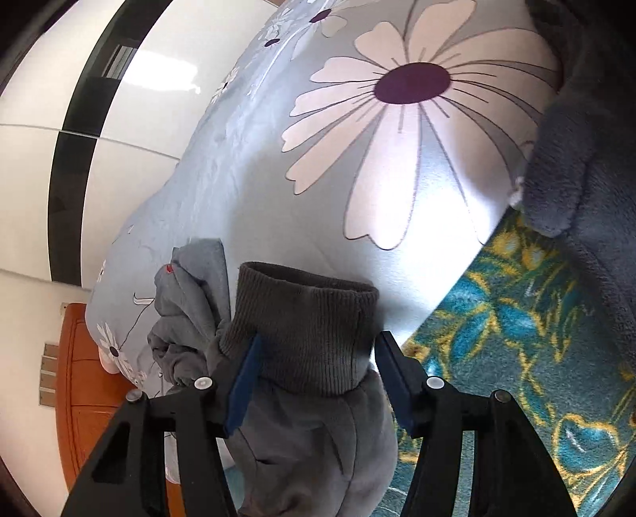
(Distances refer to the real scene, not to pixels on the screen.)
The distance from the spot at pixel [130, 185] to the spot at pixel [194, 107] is 20.2 in.
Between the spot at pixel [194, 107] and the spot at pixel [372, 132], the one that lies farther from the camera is the spot at pixel [194, 107].
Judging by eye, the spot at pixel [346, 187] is 5.6 in from the camera.
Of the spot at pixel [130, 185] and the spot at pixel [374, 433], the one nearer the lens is the spot at pixel [374, 433].
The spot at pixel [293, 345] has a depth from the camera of 4.4 in.
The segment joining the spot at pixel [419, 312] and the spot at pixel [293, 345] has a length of 2.5 in.
